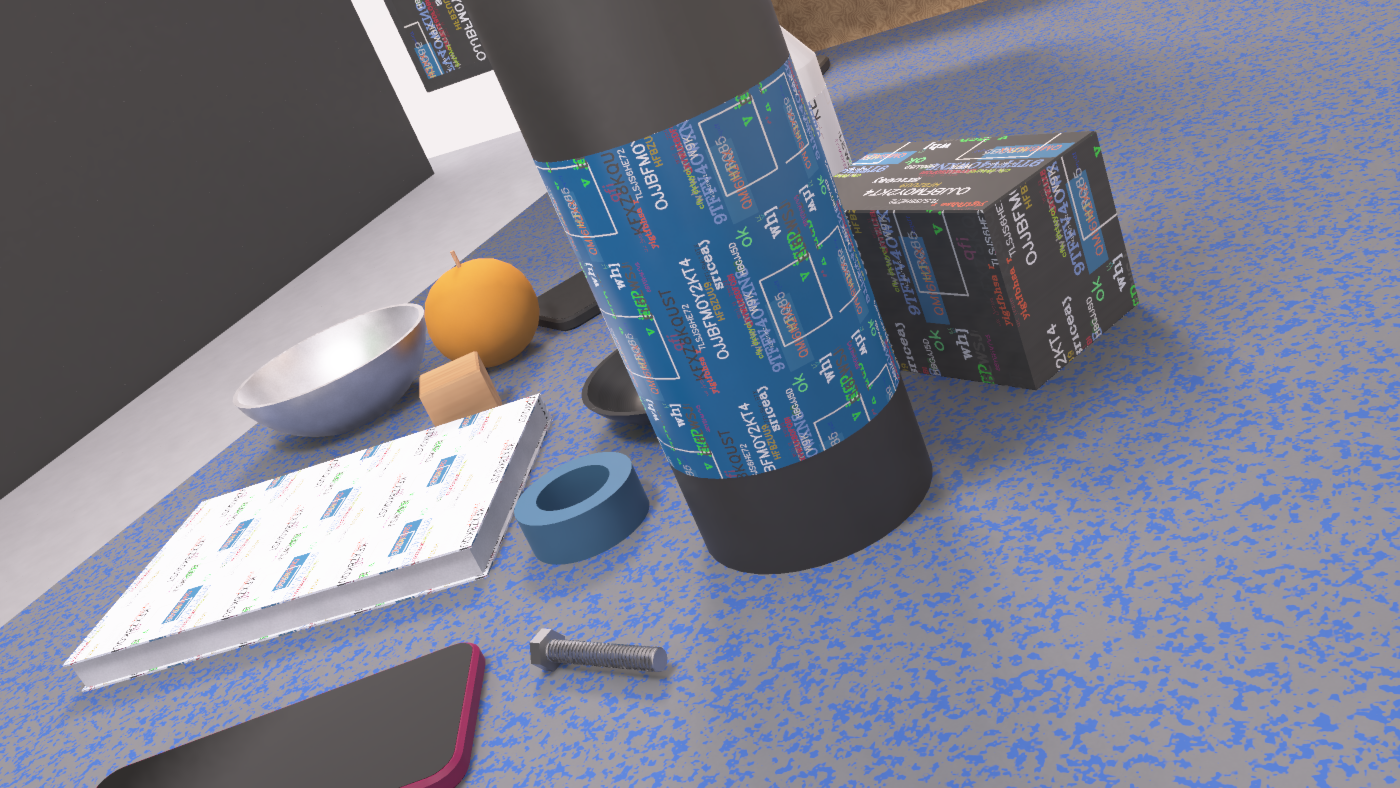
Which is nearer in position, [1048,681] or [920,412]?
[1048,681]

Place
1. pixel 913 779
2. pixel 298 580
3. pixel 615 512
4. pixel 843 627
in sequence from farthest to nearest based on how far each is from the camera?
pixel 298 580 > pixel 615 512 > pixel 843 627 > pixel 913 779

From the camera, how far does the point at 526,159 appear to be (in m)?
5.277

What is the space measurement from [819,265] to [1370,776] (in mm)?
200

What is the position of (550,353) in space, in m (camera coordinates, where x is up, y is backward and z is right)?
(0.023, -0.707, -0.086)

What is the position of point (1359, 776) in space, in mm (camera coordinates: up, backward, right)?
(-82, -264, 142)

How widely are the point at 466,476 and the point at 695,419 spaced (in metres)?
0.189

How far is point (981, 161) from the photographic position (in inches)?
18.90

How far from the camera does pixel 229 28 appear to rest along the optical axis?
480.4 centimetres

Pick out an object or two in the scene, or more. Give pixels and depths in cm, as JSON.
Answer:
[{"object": "book", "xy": [323, 545], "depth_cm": 54.3}, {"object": "bolt", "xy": [593, 653], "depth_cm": 40.1}]

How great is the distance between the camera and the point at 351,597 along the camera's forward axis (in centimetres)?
50.7

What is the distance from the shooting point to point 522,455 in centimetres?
57.1

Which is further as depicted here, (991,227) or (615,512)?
(615,512)

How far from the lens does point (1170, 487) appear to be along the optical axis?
37.9cm

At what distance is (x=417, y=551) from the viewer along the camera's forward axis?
50.2 centimetres

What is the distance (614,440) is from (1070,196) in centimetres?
22.8

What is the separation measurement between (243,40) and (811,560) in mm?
5031

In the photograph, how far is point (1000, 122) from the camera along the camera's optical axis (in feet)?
2.542
